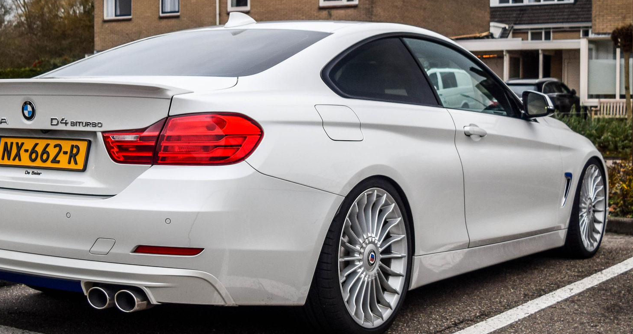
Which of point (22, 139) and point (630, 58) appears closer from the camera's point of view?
point (22, 139)

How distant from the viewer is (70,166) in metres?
3.56

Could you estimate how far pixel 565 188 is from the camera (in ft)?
19.4

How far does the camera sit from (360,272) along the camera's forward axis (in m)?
3.96

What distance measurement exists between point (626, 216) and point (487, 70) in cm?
308

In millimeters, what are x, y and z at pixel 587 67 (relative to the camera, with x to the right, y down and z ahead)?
(8329, -3043, 27362)

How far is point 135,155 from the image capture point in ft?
11.2

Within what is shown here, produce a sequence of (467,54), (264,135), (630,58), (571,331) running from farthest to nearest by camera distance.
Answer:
1. (630,58)
2. (467,54)
3. (571,331)
4. (264,135)

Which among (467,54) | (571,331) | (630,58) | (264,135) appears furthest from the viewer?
(630,58)

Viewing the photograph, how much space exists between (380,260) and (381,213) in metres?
0.22

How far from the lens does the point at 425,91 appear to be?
4.66 meters

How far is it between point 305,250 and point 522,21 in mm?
47510

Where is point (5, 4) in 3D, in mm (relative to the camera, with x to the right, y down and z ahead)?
(-16266, -8528, 45976)

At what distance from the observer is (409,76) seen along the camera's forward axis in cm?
461

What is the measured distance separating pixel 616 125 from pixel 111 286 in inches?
590

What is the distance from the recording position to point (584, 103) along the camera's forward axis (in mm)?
27098

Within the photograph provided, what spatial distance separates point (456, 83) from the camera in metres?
5.01

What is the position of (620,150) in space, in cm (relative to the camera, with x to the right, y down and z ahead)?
(542, -30, 1592)

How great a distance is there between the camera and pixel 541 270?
5918 millimetres

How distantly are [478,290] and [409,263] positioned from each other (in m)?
1.17

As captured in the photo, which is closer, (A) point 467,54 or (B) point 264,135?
(B) point 264,135

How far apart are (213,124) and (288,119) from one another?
0.37 metres
